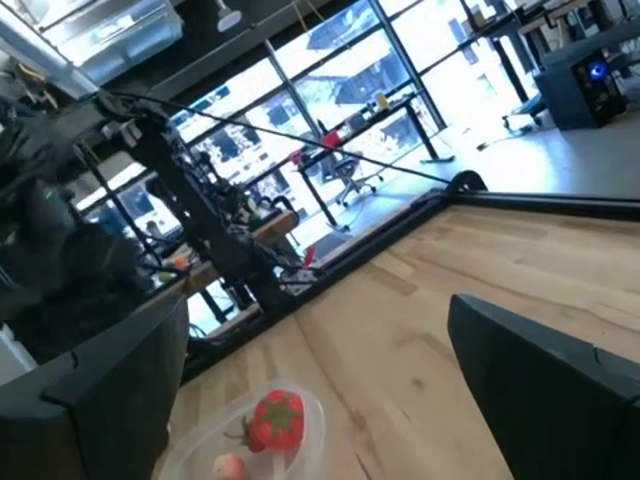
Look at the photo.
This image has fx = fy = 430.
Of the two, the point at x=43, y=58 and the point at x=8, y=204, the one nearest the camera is the point at x=8, y=204.
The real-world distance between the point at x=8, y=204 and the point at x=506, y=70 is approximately 4.2 meters.
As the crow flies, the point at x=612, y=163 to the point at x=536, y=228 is 2.4 meters.
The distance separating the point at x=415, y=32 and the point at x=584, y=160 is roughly 2.2 meters.
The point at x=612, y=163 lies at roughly 2.5 meters from the camera.
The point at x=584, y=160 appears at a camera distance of 2.7 meters.
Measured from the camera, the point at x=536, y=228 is 0.6 meters away.
